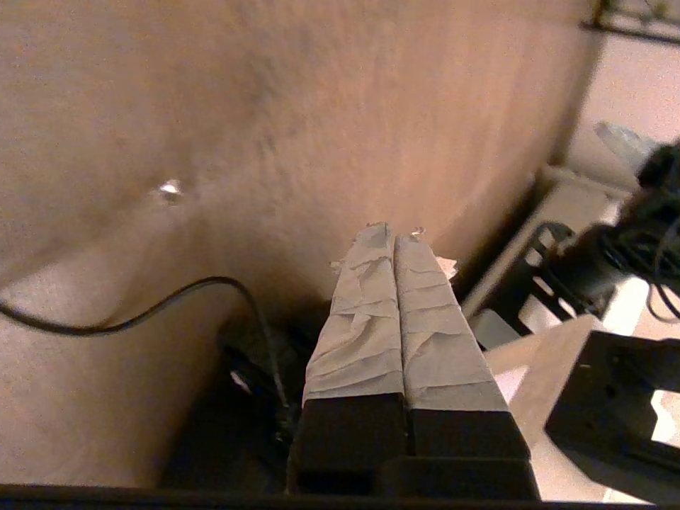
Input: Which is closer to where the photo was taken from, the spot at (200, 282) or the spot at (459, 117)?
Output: The spot at (200, 282).
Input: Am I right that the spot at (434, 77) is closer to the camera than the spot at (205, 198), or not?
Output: No.
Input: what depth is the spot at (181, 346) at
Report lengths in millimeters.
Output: Roughly 625 mm.
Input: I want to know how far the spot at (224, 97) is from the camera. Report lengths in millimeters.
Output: Roughly 547 mm.
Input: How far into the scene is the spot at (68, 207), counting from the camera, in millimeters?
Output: Roughly 438 mm.
